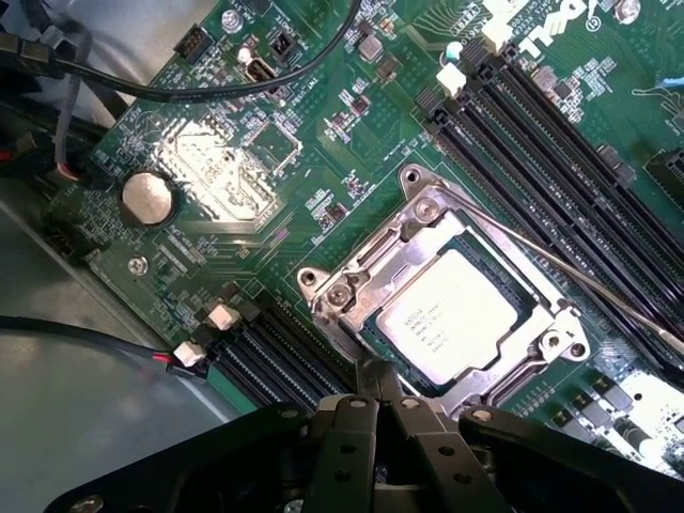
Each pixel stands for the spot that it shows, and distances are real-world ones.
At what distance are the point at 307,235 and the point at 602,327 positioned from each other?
120mm

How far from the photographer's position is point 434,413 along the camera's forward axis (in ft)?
0.347

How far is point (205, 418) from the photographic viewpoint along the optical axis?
0.168 meters

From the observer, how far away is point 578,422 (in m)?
0.162

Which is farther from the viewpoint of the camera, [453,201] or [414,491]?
[453,201]

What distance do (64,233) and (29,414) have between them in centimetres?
7.3

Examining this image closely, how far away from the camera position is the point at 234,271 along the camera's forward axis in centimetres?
16.8

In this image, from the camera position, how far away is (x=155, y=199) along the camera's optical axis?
0.160 m

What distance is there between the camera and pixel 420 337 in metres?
0.158

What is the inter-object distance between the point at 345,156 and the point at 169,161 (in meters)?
0.069

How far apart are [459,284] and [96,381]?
14.3 centimetres

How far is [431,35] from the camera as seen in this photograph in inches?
5.90

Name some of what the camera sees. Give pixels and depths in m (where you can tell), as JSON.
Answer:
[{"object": "cpu", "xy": [449, 319], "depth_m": 0.156}, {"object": "socket", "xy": [444, 294], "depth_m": 0.155}, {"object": "cable", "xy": [214, 94]}]

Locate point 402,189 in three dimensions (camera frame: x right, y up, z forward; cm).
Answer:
(2.3, 2.7, 15.8)

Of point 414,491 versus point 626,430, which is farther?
point 626,430

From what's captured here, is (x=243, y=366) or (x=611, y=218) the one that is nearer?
(x=611, y=218)

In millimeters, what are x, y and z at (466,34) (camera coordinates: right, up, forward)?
(45, 81, 149)

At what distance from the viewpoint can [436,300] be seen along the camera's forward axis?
15.6 cm
